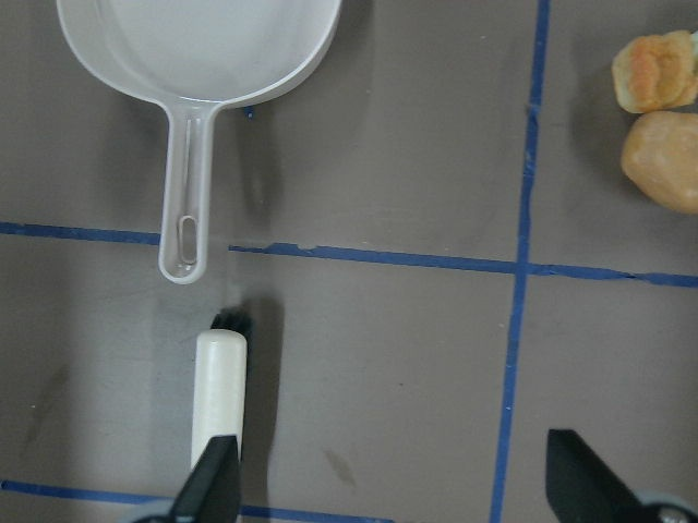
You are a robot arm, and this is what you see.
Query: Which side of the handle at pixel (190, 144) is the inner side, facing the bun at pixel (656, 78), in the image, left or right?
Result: Right
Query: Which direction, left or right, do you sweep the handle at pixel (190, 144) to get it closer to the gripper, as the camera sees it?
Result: Right
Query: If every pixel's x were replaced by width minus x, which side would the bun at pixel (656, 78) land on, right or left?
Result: Left
